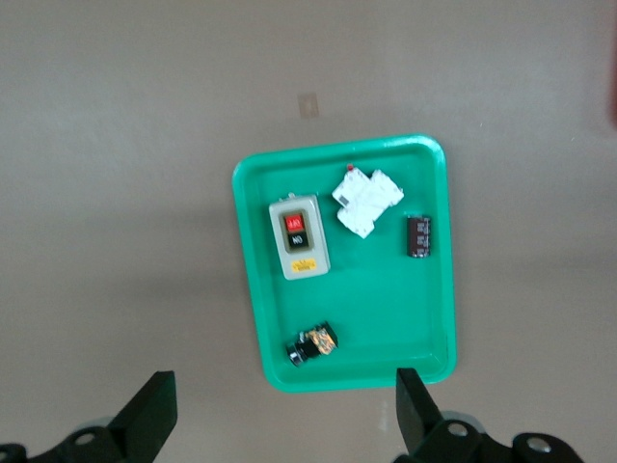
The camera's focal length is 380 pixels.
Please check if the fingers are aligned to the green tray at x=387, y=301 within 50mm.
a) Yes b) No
b
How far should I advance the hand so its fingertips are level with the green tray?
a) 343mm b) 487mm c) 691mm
a
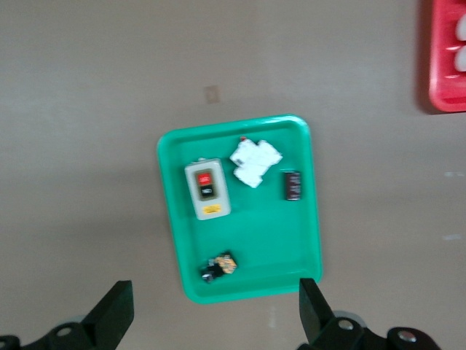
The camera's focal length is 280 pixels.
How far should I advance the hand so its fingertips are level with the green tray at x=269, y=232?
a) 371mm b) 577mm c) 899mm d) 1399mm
a
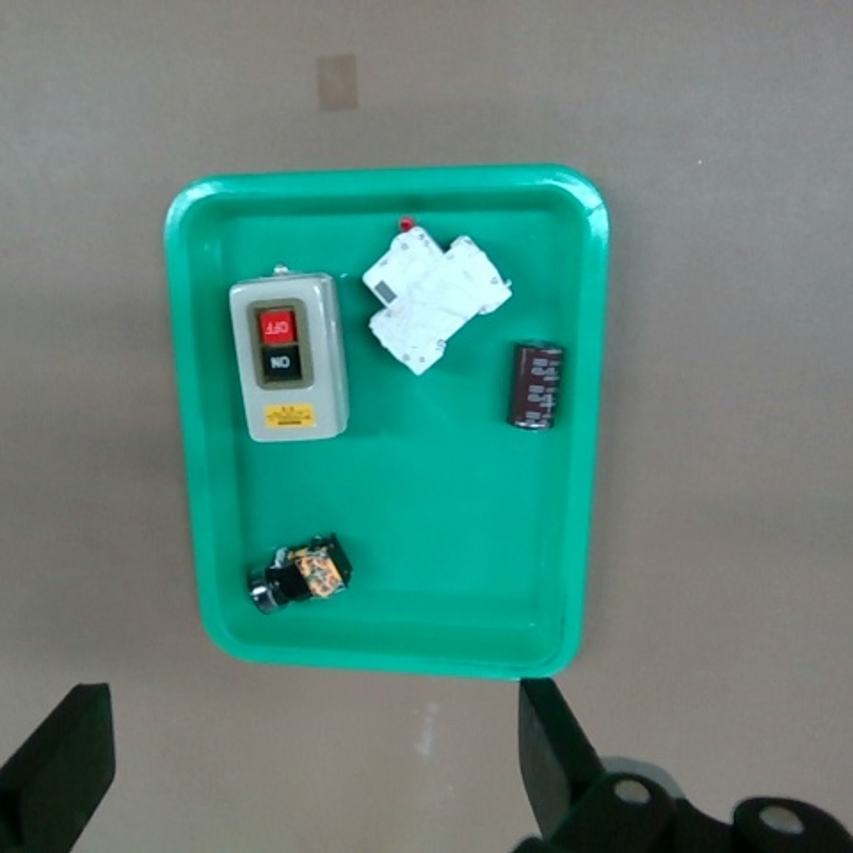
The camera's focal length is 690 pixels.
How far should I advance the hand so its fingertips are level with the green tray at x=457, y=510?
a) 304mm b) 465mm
a
